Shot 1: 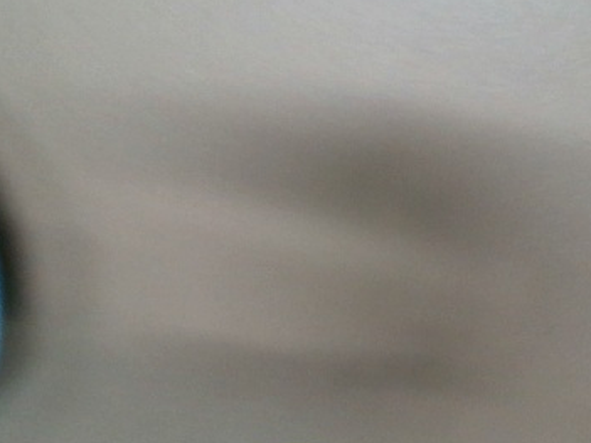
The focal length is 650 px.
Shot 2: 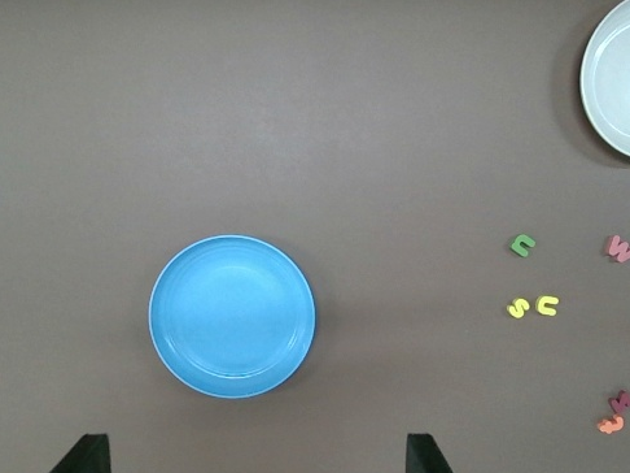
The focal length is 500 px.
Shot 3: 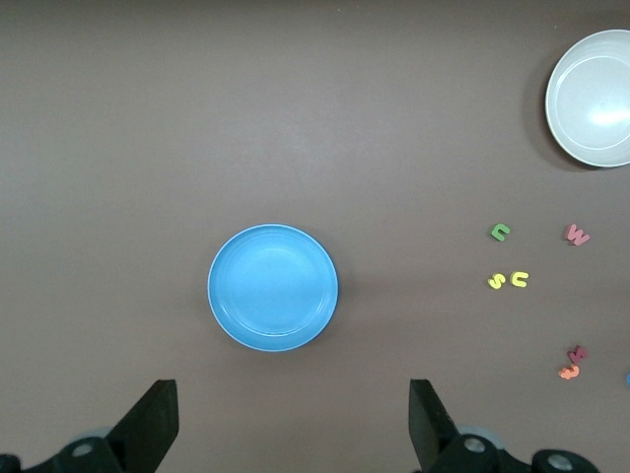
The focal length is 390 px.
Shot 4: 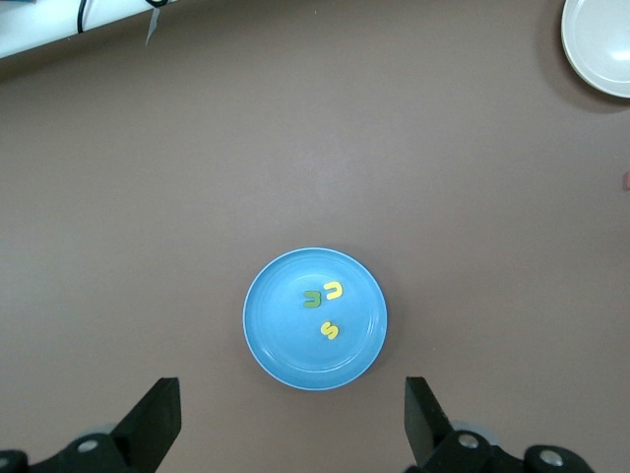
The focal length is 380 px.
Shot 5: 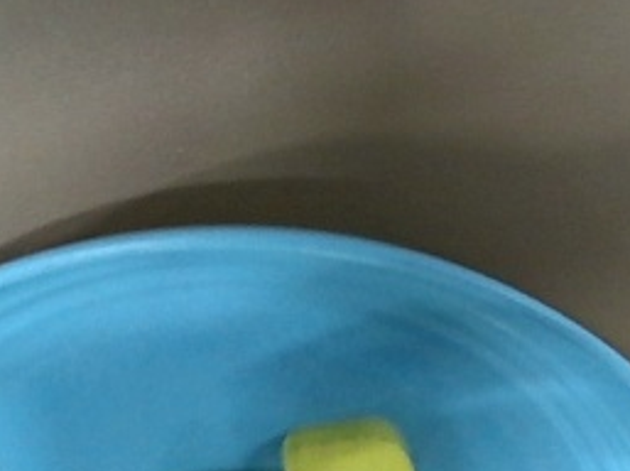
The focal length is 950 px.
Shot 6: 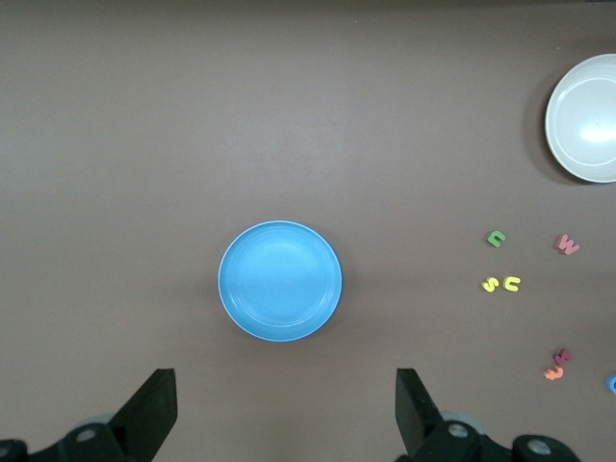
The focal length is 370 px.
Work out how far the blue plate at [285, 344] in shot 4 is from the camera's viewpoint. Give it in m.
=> approximately 0.542 m
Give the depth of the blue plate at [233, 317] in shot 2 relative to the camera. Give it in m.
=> approximately 0.610 m
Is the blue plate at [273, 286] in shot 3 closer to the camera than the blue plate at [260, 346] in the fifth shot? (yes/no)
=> no
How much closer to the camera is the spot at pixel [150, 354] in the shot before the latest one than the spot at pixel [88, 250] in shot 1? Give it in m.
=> 0.095 m
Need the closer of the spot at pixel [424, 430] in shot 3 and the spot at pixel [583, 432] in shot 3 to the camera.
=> the spot at pixel [424, 430] in shot 3
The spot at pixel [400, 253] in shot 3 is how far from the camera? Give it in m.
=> approximately 0.618 m
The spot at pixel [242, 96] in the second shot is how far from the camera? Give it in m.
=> approximately 0.601 m
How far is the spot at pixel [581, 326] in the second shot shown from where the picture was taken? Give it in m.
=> approximately 0.641 m
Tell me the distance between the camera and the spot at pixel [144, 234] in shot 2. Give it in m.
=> approximately 0.605 m
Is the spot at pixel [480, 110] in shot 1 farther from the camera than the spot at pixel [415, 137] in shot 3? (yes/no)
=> no
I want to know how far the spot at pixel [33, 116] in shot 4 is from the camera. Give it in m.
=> approximately 0.560 m
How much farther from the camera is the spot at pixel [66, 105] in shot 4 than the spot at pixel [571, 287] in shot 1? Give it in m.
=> 0.316 m
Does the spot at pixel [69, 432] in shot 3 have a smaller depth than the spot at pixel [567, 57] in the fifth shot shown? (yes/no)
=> no
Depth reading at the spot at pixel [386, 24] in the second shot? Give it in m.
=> approximately 0.606 m
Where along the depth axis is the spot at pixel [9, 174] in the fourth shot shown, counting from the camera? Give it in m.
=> approximately 0.564 m
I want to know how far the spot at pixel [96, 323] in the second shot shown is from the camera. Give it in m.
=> approximately 0.608 m
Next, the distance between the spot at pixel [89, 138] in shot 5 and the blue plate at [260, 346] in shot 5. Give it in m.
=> approximately 0.047 m
